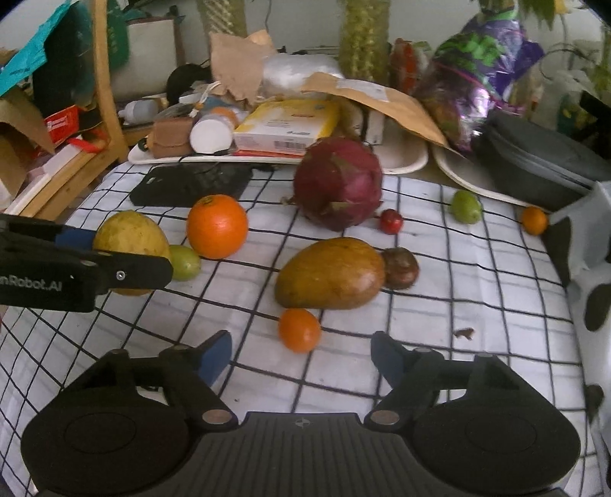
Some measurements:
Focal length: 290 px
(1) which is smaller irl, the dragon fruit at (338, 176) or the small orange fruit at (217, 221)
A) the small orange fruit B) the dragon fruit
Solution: A
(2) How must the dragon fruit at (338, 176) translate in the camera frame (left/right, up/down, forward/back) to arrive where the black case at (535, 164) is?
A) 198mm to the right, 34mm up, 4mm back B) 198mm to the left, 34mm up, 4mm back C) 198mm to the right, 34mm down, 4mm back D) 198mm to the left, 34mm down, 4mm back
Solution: A
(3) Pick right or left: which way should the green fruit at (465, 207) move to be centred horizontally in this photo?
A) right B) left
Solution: B
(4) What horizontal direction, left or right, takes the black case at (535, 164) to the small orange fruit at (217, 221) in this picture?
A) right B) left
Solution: B
